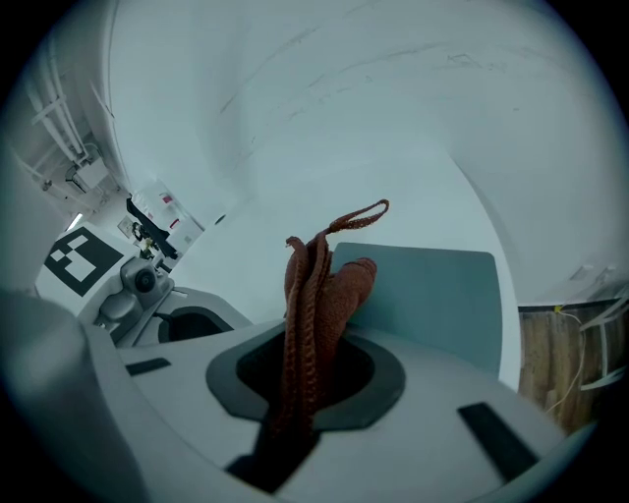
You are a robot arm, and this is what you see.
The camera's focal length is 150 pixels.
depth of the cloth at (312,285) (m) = 0.080
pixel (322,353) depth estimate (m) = 0.066
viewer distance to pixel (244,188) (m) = 0.546
